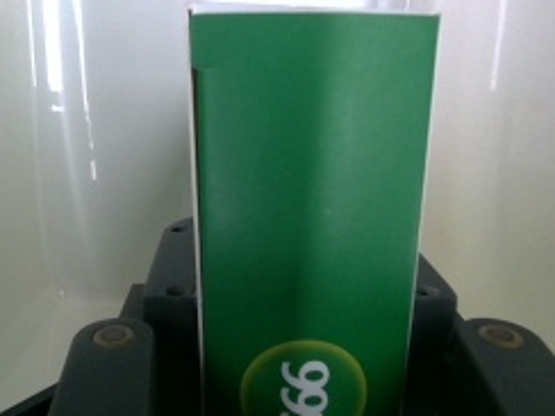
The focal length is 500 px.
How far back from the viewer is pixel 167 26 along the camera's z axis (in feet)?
0.633

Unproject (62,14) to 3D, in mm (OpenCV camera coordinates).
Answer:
(-82, -74, 186)

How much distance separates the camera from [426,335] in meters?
0.080

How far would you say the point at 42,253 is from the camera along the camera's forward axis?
0.200 metres

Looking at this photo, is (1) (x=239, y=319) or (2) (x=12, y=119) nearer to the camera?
(1) (x=239, y=319)

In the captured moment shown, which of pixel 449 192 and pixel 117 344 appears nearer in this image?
pixel 117 344

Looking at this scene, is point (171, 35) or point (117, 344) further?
point (171, 35)

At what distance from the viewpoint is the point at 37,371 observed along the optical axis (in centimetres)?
20.7

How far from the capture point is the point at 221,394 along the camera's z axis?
7.0 centimetres

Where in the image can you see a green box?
(310, 267)

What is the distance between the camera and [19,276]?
0.198 meters

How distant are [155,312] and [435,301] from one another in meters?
0.045

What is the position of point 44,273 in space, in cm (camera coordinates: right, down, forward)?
(-9.9, 2.8, 20.2)

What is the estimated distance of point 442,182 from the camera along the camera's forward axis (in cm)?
21.4

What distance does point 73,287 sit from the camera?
206 mm

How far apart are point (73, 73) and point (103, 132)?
25 millimetres

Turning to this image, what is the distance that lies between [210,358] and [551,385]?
4.5 cm

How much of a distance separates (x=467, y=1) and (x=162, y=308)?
0.604 feet
